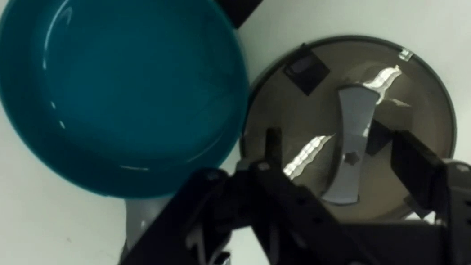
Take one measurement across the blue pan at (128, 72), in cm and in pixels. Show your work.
True span: about 11.7 cm
Opposite edges: (17, 132), (223, 11)
Span in pixels = sqrt((223 - 17)^2 + (132 - 11)^2) = 239 px
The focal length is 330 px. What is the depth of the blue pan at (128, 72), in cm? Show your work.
Distance from the camera = focal length * true span / span in pixels = 330 * 11.7 / 239 = 16.2 cm
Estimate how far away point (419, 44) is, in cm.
16.5
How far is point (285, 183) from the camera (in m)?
0.107
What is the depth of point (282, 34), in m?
0.165
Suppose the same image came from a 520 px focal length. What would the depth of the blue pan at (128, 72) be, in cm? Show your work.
Distance from the camera = focal length * true span / span in pixels = 520 * 11.7 / 239 = 25.5 cm
